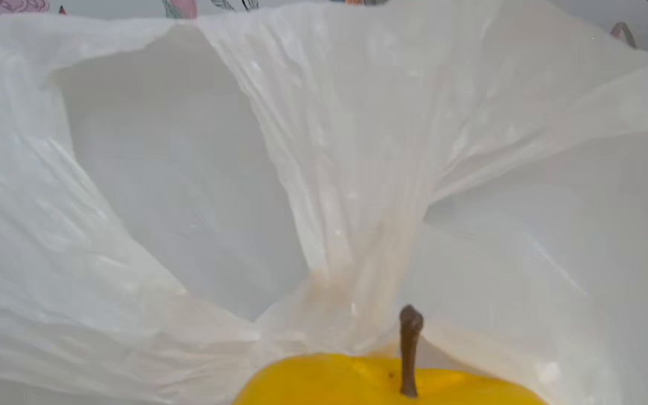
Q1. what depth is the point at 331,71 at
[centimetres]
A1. 18.8 centimetres

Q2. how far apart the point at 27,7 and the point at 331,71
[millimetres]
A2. 441 millimetres

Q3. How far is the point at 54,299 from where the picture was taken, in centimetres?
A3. 15.5 centimetres

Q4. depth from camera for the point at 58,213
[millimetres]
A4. 164 millimetres

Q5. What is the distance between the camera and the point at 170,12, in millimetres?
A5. 614 millimetres

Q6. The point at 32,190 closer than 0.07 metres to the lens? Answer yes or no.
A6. no

